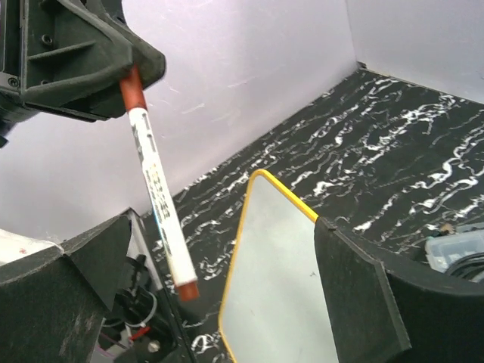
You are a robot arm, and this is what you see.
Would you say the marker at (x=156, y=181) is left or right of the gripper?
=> left
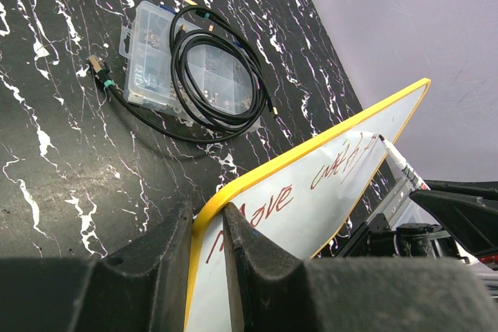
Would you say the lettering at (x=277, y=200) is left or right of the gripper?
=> right
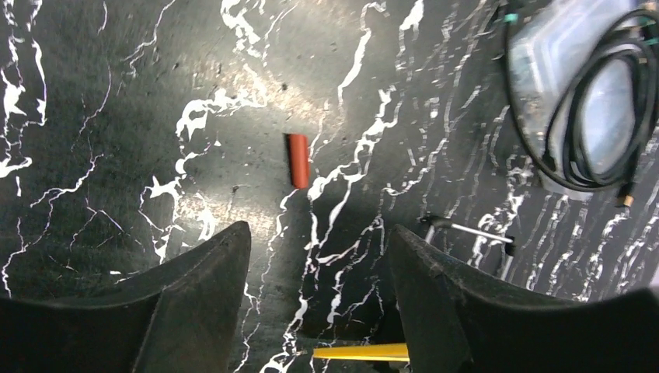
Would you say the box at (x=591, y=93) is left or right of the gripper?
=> right
